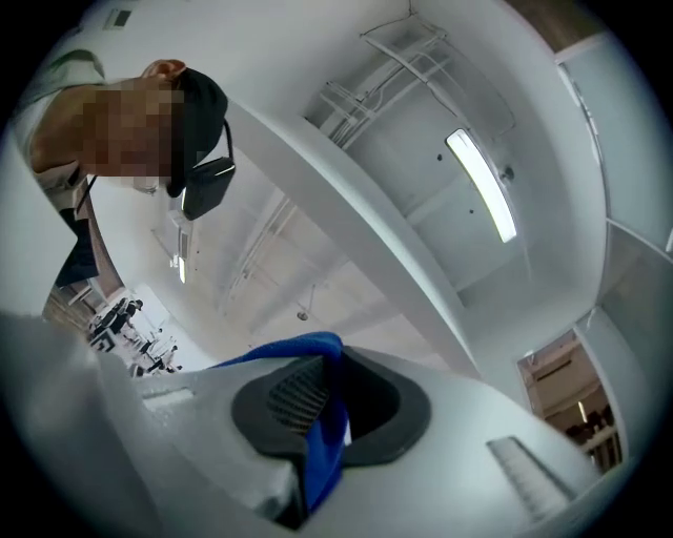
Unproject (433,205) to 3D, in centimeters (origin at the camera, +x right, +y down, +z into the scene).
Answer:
(128.4, -82.6, 184.1)

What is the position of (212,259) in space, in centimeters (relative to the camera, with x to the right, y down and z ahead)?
(-298.3, -20.4, 325.0)

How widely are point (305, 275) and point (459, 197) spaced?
2.761m

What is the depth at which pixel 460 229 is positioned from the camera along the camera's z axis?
192.7cm

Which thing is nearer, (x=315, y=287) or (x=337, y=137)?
(x=337, y=137)

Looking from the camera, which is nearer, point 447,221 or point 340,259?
point 447,221

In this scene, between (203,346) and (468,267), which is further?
(203,346)

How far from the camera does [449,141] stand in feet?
3.032

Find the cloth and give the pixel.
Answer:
[321,452]

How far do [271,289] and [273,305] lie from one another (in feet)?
1.561

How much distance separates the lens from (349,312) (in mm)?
3117

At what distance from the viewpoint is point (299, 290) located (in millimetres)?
3142

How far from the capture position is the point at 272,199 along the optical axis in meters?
2.193

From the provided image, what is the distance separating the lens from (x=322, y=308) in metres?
3.241

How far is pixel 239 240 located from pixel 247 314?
237.6 cm

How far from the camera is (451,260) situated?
2.181 meters

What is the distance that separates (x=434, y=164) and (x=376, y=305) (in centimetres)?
242.7

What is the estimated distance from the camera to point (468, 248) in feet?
6.585
